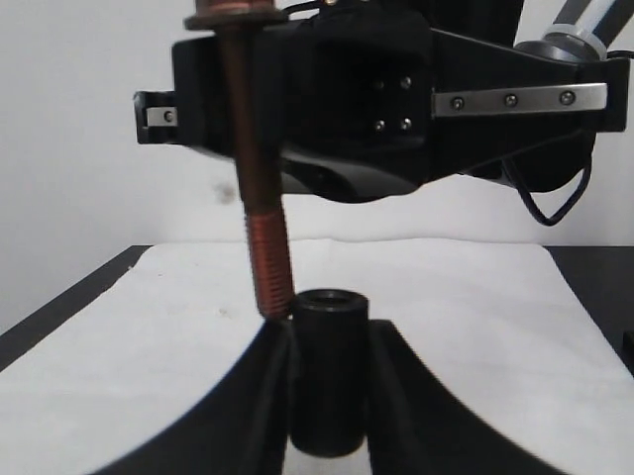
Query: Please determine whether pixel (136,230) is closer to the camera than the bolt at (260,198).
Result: No.
